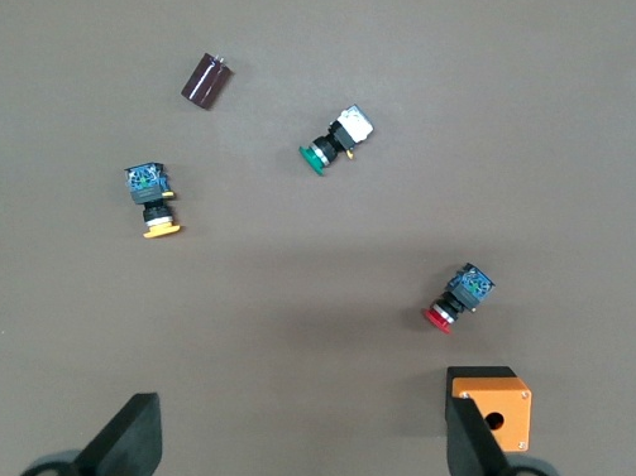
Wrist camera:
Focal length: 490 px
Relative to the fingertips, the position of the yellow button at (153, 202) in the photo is higher.
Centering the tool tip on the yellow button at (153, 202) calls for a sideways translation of 188 millimeters to the left.
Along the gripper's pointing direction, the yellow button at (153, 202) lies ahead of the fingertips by 374 millimeters.
